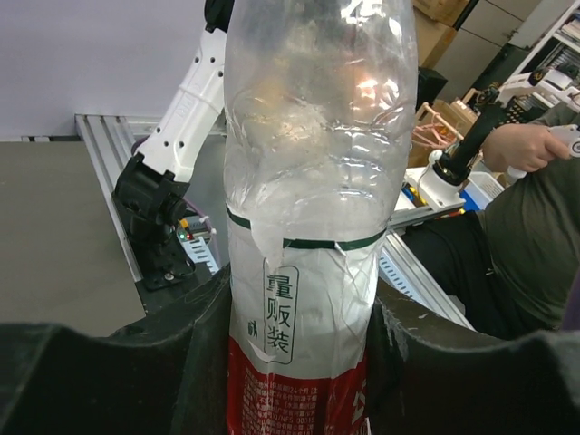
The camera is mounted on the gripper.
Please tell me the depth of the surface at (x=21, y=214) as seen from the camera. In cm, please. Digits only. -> 51
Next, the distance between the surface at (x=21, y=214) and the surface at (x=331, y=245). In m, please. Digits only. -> 0.59
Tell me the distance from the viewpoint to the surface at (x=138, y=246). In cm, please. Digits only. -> 53
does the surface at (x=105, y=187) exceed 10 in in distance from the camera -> Yes
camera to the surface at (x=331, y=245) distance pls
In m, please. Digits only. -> 0.08
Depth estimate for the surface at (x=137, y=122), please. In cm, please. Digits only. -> 74
